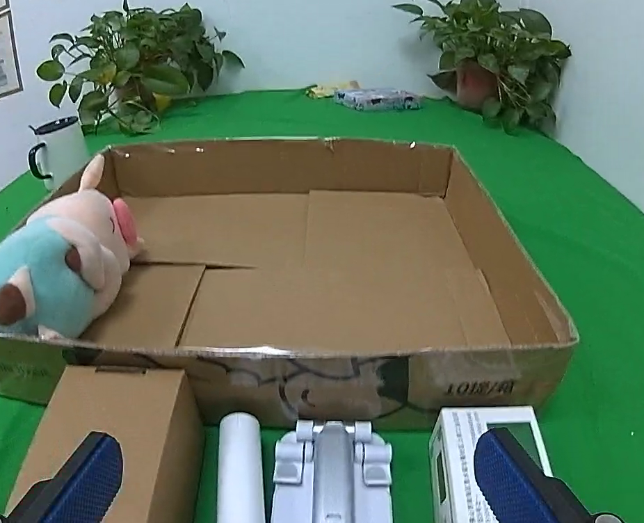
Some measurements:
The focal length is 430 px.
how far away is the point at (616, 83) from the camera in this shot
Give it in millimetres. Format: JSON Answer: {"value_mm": 678}
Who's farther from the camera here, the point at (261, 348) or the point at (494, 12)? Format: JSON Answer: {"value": "point at (494, 12)"}
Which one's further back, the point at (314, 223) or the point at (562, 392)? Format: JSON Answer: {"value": "point at (314, 223)"}
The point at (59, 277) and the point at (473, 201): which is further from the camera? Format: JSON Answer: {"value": "point at (473, 201)"}
